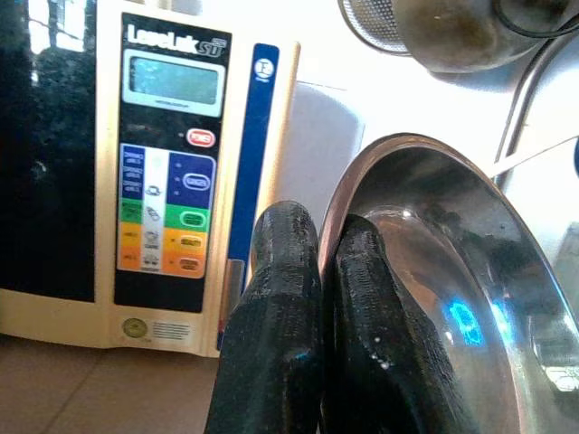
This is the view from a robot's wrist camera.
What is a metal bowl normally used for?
It is normally used for holding, mixing or serving food.
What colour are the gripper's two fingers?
Black
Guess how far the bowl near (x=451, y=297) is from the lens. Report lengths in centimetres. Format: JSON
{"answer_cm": 20.0}
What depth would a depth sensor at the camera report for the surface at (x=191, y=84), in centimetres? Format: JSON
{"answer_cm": 26.4}
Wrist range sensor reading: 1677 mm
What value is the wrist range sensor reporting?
The wrist range sensor is reporting 1677 mm.
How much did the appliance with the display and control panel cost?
The photo can't tell us what the appliance cost.
